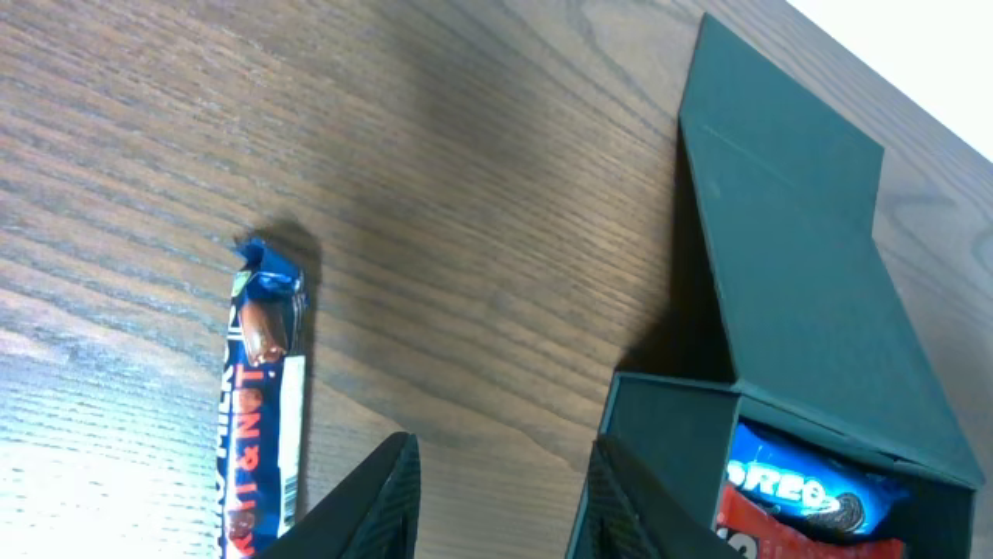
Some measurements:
Please identify which of the blue Oreo pack seen at column 835, row 499 and the blue packet seen at column 259, row 409 is closest to the gripper fingertips.
=> The blue packet.
